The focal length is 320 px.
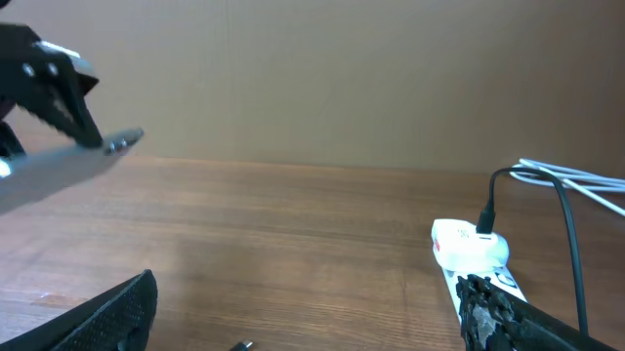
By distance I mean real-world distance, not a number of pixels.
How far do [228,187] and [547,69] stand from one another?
0.578 meters

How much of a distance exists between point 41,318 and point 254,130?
0.427 metres

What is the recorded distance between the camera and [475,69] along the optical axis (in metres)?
0.540

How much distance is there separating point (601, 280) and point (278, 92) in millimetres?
533

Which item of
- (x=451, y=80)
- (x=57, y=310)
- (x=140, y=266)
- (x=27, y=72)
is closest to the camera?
(x=27, y=72)

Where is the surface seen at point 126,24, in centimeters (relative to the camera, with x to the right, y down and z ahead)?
(-33.4, -27.4, 57.3)

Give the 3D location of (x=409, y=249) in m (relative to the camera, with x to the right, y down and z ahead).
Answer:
(0.129, 0.096, 0.406)

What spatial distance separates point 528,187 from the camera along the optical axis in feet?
1.840

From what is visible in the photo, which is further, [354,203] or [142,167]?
[142,167]

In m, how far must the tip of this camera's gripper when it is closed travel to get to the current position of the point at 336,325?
0.236

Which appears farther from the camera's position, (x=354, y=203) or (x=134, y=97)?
(x=134, y=97)

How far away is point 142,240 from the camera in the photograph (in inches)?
16.41

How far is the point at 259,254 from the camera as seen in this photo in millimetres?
394

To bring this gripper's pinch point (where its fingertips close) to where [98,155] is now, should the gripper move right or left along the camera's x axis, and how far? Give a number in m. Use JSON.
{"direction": "left", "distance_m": 0.169}

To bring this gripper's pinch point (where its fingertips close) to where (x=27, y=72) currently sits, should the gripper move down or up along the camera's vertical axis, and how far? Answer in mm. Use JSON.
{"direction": "up", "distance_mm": 104}

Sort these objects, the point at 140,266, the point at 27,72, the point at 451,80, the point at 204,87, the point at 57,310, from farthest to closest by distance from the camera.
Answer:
the point at 204,87, the point at 451,80, the point at 140,266, the point at 57,310, the point at 27,72

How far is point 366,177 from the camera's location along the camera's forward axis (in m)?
0.594

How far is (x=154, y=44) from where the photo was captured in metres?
0.582

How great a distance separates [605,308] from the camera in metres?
0.322

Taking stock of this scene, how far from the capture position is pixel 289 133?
627mm

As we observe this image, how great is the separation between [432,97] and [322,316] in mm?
432

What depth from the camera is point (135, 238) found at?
1.382ft

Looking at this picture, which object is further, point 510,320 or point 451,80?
point 451,80

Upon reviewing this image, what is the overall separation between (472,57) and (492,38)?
0.039 meters

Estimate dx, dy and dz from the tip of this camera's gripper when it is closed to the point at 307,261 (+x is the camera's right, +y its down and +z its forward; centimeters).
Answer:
(-0.2, 7.1, 28.9)

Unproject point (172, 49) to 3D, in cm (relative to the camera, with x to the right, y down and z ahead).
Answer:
(-25.3, -23.3, 58.3)

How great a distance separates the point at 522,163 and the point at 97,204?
0.752 m
